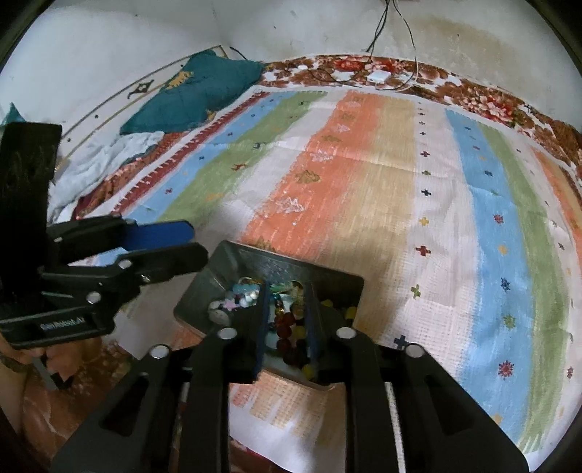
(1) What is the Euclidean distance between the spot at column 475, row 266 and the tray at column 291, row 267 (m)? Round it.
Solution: 0.23 m.
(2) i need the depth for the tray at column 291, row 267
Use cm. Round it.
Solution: 20 cm.
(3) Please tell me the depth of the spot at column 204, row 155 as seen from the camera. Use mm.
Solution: 473 mm.
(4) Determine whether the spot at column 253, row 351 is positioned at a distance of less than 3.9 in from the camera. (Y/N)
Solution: Y.
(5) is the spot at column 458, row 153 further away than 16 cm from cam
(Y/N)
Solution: Y.
